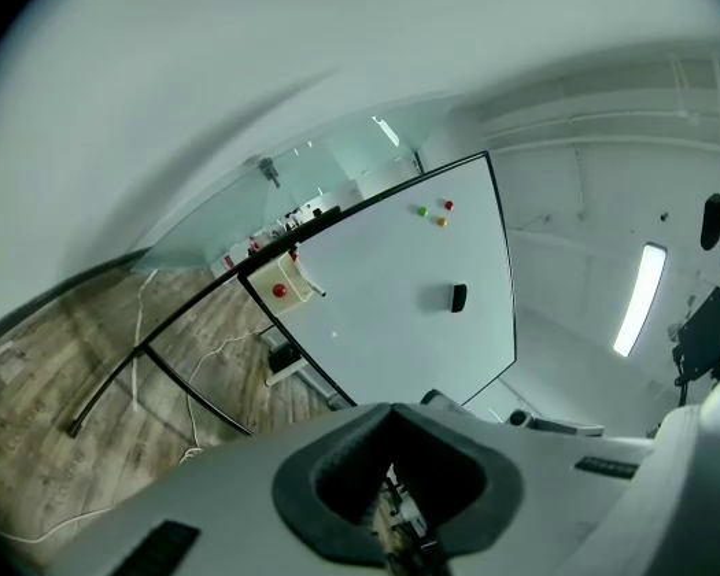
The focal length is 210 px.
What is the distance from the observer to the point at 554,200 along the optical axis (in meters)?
1.736

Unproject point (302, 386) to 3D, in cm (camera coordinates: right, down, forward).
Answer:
(-71.1, 116.3, 231.8)

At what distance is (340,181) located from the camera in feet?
5.918

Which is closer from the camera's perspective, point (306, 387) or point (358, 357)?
point (358, 357)

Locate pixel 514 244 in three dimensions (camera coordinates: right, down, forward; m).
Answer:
(2.295, -0.684, 2.575)

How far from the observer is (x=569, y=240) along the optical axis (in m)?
1.720

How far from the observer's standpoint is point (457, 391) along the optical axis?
933 mm

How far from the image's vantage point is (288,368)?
74.00 inches

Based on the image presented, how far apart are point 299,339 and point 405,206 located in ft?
1.684

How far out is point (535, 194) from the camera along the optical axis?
6.351 feet

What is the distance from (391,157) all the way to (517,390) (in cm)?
354.6

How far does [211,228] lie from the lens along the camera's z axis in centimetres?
123.7

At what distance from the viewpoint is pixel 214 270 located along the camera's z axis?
6.042ft

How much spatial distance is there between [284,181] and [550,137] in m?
2.618

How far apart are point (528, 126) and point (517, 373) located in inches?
134.59

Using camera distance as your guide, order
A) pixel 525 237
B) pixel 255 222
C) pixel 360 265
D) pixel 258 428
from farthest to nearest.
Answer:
pixel 525 237 > pixel 255 222 > pixel 258 428 > pixel 360 265

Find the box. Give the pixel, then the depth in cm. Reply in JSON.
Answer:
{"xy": [287, 283], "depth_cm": 46.4}

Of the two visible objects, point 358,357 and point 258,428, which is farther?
point 258,428
